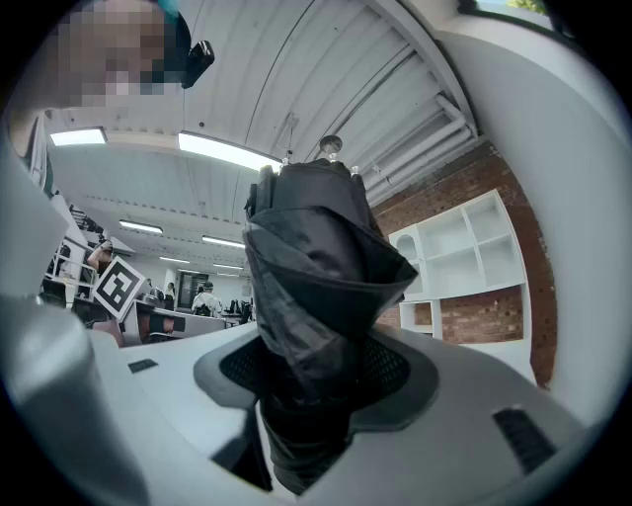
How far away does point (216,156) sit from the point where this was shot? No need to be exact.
about 4 ft
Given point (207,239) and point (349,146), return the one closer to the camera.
point (349,146)
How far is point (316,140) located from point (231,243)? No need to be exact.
about 9 ft
